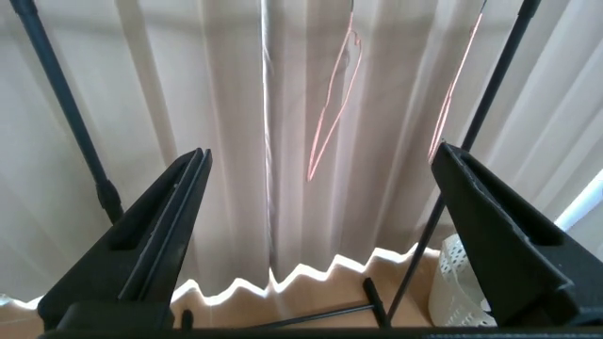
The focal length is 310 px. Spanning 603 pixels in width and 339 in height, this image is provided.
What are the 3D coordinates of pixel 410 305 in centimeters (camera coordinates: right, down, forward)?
(46.4, 57.3, 127.9)

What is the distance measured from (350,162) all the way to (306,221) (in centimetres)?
29.4

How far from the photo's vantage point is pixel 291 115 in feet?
2.702

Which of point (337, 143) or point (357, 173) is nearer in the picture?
point (337, 143)

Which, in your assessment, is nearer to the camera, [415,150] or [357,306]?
[415,150]

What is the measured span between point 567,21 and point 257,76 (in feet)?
2.668

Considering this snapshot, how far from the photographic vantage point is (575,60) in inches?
35.09

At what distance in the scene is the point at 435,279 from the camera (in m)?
1.138

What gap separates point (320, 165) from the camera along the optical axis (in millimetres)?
972

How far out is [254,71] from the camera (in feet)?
2.360

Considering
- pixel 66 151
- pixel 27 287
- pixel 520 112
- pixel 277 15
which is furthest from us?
pixel 27 287

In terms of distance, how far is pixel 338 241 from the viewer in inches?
51.70

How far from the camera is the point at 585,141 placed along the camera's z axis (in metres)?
1.152

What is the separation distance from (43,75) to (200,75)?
1.032 feet

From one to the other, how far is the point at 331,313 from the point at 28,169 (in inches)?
43.09

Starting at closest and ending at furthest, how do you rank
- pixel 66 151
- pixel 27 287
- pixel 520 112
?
pixel 66 151
pixel 520 112
pixel 27 287

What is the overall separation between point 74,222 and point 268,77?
2.401 feet

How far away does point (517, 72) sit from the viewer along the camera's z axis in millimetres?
883

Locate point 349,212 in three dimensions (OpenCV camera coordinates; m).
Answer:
(0.195, 0.172, 1.200)

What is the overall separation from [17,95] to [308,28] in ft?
2.123

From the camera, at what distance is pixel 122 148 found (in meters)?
0.778

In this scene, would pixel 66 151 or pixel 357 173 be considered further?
pixel 357 173

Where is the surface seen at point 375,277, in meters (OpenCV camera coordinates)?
(0.343, 0.490, 1.382)
